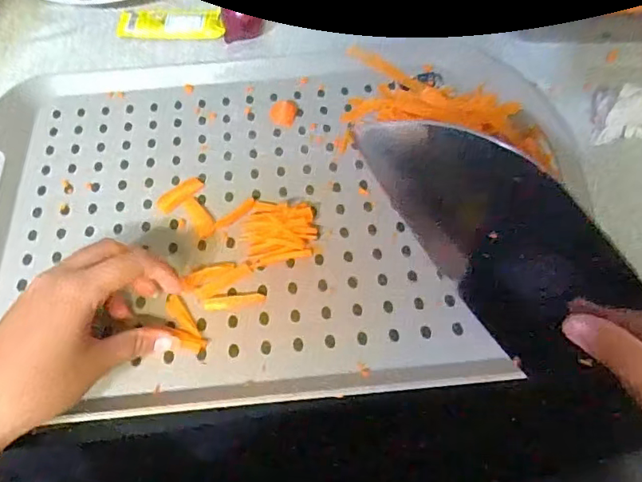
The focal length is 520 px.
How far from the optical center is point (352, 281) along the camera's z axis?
0.367 metres

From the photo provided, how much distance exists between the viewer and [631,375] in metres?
0.238

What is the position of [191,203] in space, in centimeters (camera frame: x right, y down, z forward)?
(-9.9, -2.9, 39.5)

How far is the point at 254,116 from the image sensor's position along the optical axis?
44.4 centimetres

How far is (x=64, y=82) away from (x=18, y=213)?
0.142 meters

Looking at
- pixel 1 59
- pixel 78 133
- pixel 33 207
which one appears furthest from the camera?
pixel 1 59

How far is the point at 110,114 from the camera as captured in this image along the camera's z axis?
442mm

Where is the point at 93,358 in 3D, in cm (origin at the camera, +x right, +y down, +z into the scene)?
(-12.8, 6.6, 28.9)

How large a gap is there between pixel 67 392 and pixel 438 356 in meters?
0.220

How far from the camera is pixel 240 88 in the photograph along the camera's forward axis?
45.9cm

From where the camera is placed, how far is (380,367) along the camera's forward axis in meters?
0.333

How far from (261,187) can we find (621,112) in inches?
11.25

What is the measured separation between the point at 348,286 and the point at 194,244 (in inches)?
4.58

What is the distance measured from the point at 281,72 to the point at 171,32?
0.411 feet

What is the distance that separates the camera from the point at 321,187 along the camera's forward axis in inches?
16.08

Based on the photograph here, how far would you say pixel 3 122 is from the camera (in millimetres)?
418

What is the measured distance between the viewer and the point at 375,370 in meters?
0.332

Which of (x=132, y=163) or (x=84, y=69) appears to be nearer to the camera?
(x=132, y=163)

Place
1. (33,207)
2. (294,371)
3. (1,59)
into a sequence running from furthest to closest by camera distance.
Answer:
1. (1,59)
2. (33,207)
3. (294,371)

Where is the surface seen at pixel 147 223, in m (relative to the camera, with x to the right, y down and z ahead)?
(-0.131, -0.014, 0.389)

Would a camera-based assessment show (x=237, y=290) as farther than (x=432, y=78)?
No

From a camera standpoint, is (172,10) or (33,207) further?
(172,10)

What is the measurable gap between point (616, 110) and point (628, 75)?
0.074m
